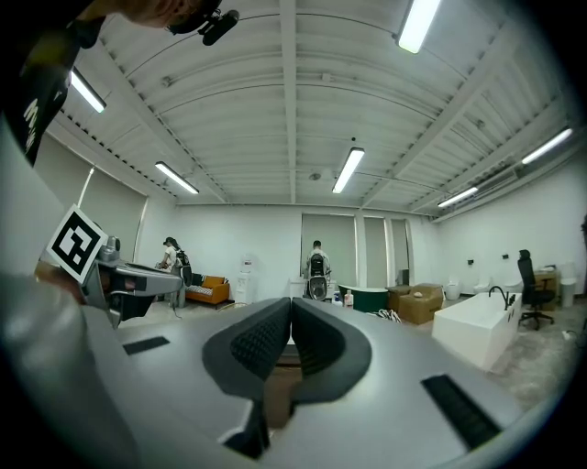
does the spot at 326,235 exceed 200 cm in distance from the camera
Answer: yep
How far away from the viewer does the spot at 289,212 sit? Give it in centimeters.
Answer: around 369.1 cm
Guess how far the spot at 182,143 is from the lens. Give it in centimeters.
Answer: around 161.9 cm
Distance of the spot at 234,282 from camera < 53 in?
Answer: nope
